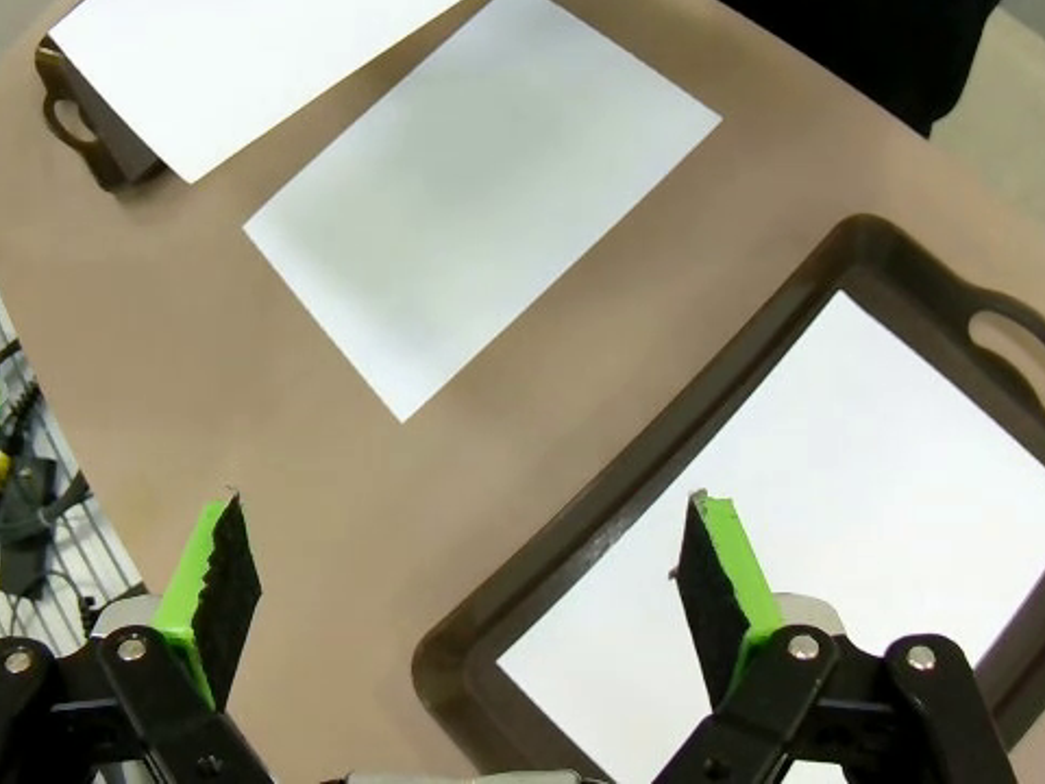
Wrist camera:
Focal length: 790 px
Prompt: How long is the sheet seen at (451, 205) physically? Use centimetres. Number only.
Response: 29.4

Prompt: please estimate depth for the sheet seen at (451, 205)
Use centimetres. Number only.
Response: 54.1

